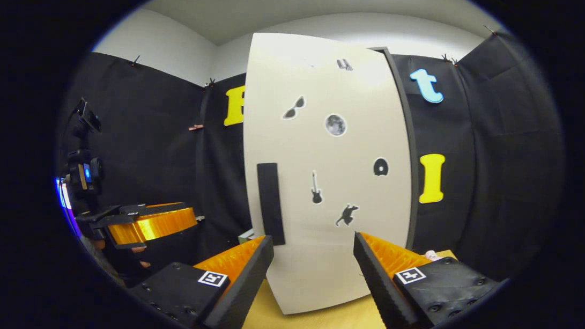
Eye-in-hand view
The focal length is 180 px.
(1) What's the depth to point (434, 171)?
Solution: 65.6 centimeters.
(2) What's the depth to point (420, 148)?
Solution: 67.9 centimeters.
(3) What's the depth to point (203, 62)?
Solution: 117.5 centimeters.
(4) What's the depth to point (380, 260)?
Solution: 8.7 centimeters.
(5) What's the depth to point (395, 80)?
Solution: 31.8 centimeters.
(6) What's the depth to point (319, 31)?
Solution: 90.5 centimeters.
